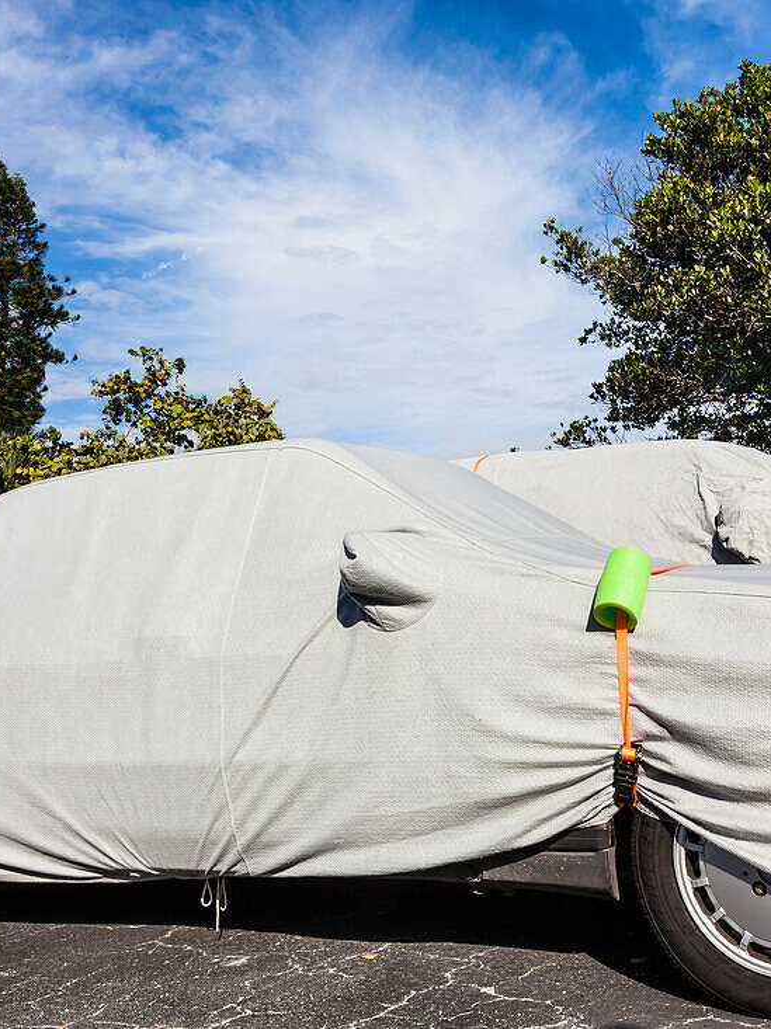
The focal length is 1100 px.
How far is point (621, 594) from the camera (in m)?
3.061
